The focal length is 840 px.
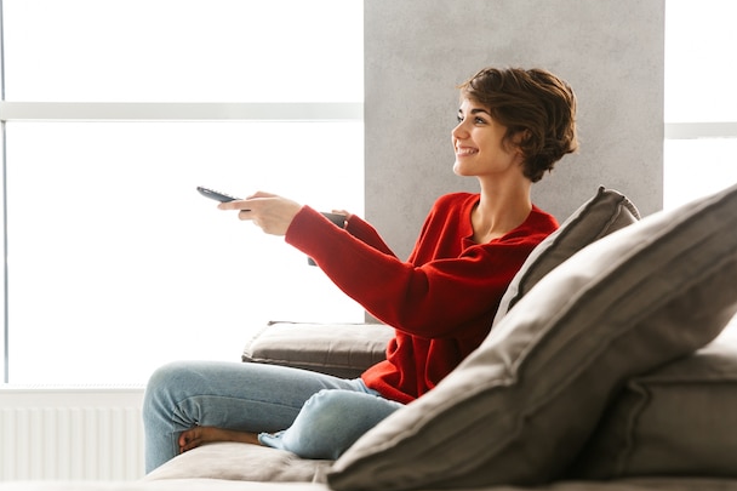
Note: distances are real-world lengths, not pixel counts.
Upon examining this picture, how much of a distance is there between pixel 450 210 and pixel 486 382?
1.35 metres

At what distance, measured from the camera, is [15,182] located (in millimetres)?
2963

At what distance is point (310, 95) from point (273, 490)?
2.34 m

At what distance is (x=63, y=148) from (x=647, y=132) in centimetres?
198

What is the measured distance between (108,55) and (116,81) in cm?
10

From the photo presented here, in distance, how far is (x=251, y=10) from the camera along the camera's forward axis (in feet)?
9.49

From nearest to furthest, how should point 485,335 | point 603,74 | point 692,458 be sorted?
point 692,458
point 485,335
point 603,74

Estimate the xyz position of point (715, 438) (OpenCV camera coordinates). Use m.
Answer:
(0.31, 0.17, 0.75)

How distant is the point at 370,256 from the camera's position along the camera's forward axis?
1717 mm

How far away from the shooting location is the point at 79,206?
2.95 m

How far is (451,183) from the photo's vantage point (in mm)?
2720

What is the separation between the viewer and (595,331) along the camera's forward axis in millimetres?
736

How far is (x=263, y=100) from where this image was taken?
2904mm

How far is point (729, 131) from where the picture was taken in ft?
9.24

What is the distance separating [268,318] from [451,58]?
109 centimetres

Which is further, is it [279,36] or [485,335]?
[279,36]

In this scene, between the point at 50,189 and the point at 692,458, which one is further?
the point at 50,189

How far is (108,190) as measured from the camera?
2939 millimetres

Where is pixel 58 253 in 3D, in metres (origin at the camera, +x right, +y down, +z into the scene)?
(-1.10, 0.03, 2.98)

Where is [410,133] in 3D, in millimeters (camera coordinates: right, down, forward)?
(135, -360, 2710)

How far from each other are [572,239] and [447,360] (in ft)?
1.53

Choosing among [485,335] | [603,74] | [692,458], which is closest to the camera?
[692,458]
